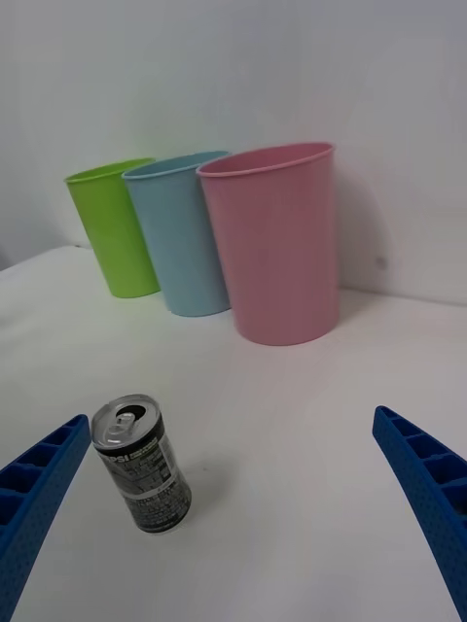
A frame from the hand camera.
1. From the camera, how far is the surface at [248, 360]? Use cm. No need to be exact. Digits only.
48
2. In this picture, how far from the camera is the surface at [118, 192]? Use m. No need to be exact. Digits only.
0.61
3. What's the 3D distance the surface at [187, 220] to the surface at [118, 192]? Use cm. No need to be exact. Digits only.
16
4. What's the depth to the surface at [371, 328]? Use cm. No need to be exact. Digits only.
49
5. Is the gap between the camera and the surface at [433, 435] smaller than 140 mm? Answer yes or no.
No
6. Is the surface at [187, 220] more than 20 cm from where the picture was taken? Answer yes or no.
Yes
